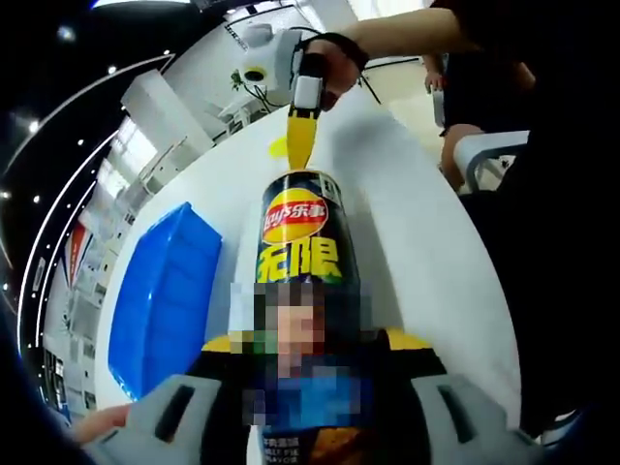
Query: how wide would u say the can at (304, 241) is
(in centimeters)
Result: About 5.6 centimetres.
